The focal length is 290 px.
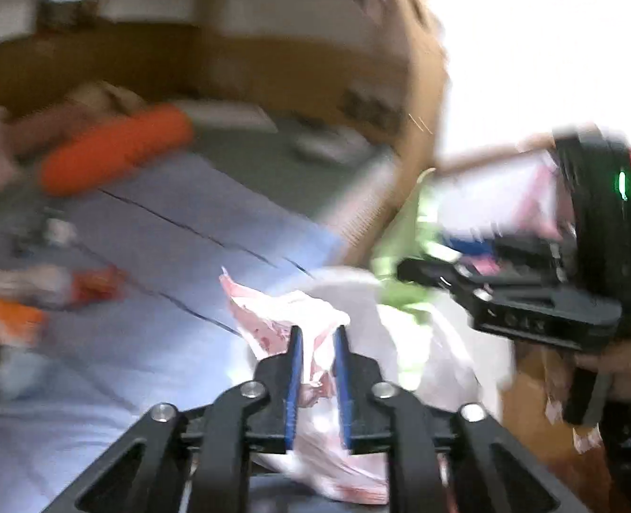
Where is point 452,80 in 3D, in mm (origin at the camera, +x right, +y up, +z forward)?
(636, 826, 1071)

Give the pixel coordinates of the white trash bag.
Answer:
[423, 360]

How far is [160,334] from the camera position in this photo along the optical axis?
0.33 m

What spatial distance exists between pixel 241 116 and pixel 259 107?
307mm

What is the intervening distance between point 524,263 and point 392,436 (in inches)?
6.67

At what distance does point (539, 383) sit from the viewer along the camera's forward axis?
0.69 m

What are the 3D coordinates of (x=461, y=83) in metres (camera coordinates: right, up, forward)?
(0.678, 0.810, 1.057)

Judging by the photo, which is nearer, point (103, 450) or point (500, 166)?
point (103, 450)

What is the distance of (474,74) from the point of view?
3.290 feet

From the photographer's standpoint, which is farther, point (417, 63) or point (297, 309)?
point (417, 63)

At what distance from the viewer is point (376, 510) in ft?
0.68

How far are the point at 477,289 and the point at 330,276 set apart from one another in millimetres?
251

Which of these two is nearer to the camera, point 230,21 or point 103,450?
point 103,450

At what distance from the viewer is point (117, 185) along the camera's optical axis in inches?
22.22

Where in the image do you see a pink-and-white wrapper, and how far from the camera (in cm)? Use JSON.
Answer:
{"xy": [281, 317], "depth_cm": 14.5}

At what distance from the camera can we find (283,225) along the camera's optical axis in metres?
0.59

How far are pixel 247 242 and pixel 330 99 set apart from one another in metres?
1.12

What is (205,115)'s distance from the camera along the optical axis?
1.16 m

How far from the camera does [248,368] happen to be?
0.27 meters
